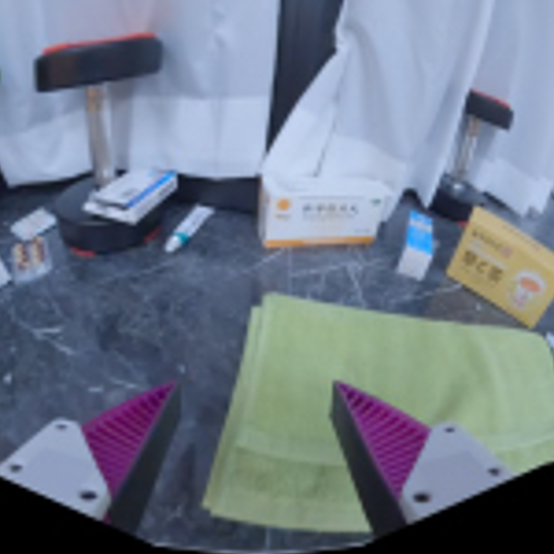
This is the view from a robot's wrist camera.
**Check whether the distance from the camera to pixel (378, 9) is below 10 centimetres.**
no

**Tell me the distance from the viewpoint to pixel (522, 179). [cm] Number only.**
62.0

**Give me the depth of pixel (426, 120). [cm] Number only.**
38.0

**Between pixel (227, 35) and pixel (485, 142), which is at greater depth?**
pixel (485, 142)

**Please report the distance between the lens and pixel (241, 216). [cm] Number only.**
47.4

